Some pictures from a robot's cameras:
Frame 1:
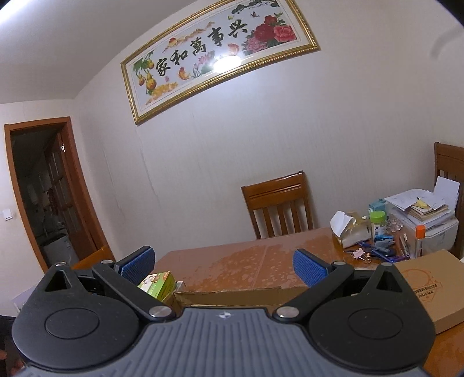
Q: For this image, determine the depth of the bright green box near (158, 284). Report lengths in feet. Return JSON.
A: {"value_ft": 1.6}
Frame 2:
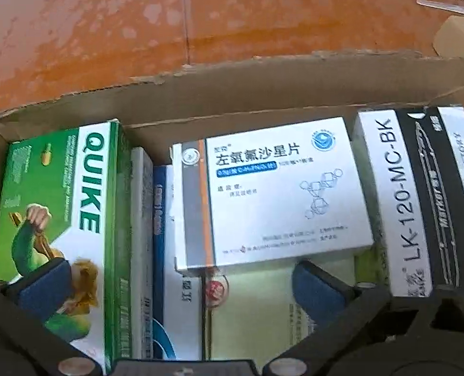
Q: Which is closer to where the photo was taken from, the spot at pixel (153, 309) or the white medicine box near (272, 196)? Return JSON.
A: {"value": "white medicine box near (272, 196)"}
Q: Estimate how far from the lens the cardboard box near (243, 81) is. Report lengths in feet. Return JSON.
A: {"value_ft": 0.5}
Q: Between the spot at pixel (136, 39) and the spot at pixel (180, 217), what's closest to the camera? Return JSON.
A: {"value": "spot at pixel (180, 217)"}
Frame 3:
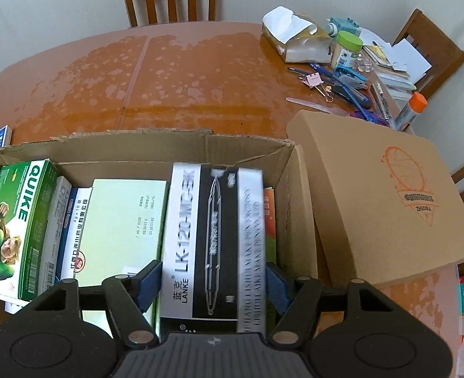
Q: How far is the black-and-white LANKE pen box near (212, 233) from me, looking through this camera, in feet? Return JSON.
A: {"value_ft": 0.5}
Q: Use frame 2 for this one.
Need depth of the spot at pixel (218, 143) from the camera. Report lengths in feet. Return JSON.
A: {"value_ft": 0.5}
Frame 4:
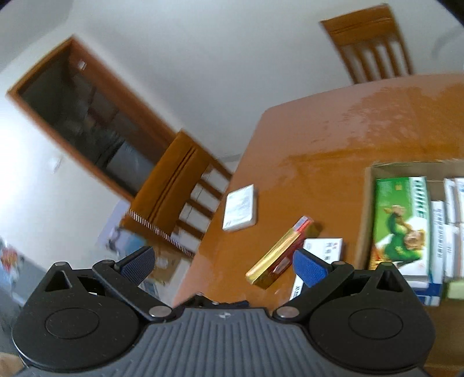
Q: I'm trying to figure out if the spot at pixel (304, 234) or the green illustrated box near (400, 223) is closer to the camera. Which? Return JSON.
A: {"value": "green illustrated box near (400, 223)"}
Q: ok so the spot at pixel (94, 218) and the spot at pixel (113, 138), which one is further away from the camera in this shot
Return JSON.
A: {"value": "spot at pixel (113, 138)"}
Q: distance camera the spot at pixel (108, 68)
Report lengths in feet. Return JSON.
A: {"value_ft": 4.7}
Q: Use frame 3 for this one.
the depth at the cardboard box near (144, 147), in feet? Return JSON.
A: {"value_ft": 0.6}
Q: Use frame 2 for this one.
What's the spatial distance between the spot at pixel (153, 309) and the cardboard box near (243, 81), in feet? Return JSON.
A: {"value_ft": 0.4}
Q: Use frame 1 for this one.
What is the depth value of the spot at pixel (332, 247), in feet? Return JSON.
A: {"value_ft": 1.9}
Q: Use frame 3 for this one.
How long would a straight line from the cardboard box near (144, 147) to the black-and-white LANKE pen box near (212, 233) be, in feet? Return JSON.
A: {"value_ft": 0.3}
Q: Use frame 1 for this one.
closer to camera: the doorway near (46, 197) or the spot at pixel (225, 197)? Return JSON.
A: {"value": "spot at pixel (225, 197)"}
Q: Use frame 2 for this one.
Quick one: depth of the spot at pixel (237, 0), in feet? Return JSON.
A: {"value_ft": 1.0}
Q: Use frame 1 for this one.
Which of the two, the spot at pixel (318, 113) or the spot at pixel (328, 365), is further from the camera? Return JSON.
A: {"value": "spot at pixel (318, 113)"}
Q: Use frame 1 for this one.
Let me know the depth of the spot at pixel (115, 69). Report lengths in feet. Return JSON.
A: {"value_ft": 4.9}
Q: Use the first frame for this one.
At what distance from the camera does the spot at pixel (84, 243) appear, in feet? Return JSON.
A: {"value_ft": 6.9}
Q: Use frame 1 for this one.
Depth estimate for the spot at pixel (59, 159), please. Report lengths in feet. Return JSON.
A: {"value_ft": 6.3}
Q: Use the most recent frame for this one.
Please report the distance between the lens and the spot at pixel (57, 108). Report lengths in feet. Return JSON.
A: {"value_ft": 7.1}
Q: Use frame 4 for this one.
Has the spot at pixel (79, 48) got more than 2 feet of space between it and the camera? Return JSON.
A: {"value": true}
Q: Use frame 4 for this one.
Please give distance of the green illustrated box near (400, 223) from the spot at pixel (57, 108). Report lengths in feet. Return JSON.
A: {"value_ft": 11.4}
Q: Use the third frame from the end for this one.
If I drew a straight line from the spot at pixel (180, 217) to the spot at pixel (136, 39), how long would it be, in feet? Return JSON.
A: {"value_ft": 0.8}
